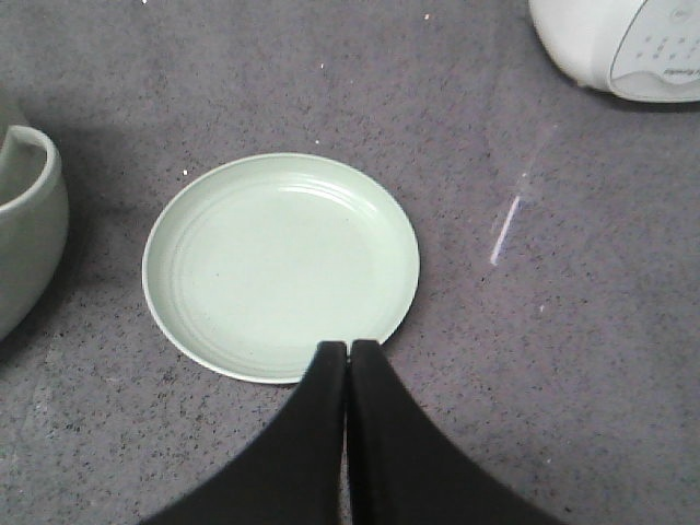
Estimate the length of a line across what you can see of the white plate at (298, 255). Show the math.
Physical span ≈ 19.5 cm
Edge pixels: (157, 320), (401, 209)
Apparent span = √((401 - 157)² + (320 - 209)²) = 268 px
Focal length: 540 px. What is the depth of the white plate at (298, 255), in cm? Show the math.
Depth = focal length × physical span / apparent span = 540 × 19.5 / 268 = 39.3 cm
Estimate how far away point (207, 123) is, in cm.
51.0
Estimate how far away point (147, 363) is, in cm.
37.2
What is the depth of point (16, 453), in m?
0.34
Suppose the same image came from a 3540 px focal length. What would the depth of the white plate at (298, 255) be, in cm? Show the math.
Depth = focal length × physical span / apparent span = 3540 × 19.5 / 268 = 257.6 cm
